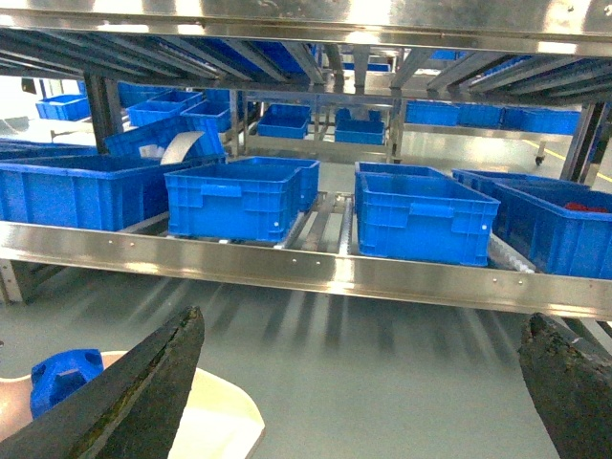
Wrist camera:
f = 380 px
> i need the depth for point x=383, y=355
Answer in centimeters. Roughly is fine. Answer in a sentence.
It's about 116 cm away.
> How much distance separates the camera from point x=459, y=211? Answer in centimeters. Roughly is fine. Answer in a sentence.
Point x=459, y=211 sits about 92 cm away.
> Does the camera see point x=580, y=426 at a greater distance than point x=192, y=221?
no
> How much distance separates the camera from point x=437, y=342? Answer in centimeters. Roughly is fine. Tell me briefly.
About 123 cm from the camera.
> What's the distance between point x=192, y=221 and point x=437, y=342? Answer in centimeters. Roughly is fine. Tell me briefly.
Roughly 85 cm in a straight line.
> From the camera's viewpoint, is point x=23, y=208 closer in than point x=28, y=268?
yes
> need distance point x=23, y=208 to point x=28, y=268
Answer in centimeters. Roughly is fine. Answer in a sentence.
They're about 36 cm apart.
